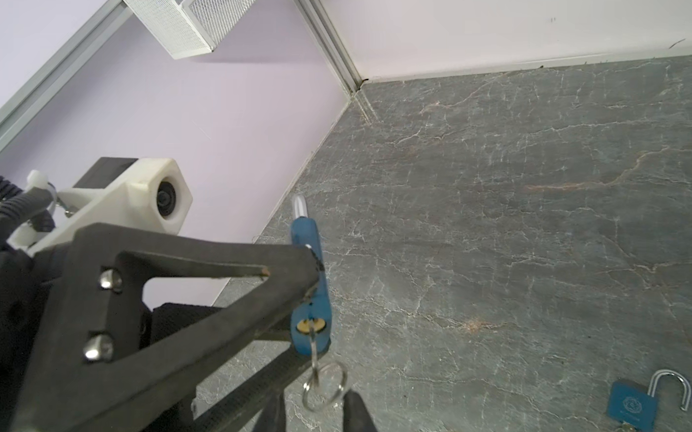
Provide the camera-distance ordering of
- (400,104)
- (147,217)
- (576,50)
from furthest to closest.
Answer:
(400,104) > (576,50) > (147,217)

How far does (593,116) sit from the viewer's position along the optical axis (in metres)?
0.424

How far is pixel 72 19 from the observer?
0.422m

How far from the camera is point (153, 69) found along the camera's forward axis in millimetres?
508

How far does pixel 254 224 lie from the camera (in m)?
0.676

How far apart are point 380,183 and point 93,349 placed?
19.15 inches

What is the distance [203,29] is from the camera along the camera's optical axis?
0.403 meters

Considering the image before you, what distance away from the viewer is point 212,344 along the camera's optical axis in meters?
0.086

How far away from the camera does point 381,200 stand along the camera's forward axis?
521 mm

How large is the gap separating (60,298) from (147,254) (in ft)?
0.082

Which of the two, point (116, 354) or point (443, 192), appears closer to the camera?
point (116, 354)

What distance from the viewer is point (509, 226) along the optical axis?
1.304 ft

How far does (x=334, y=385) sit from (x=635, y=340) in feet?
0.927

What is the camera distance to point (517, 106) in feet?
1.605

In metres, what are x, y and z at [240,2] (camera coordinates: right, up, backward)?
(-0.141, 0.266, -0.433)

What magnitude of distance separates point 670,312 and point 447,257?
0.186m

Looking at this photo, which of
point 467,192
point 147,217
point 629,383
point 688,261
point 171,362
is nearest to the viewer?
point 171,362

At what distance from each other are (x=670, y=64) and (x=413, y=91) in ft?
1.078

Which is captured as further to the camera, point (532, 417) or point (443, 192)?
point (443, 192)

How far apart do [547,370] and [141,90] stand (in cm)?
62.3

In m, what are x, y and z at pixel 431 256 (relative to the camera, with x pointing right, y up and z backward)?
(0.104, -0.048, -0.425)

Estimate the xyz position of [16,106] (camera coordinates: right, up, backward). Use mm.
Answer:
(-420, 131, -383)

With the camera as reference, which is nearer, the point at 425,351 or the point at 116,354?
the point at 116,354
